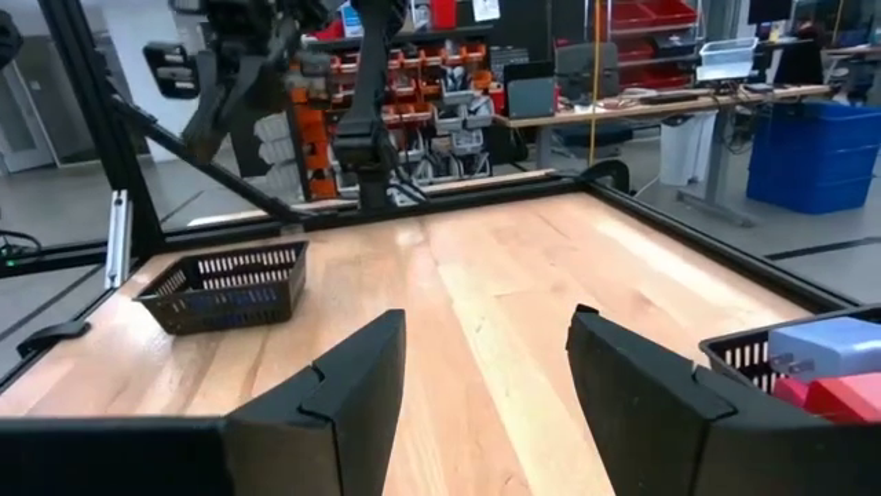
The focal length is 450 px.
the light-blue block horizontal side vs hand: Right.
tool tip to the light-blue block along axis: 0.121 metres.
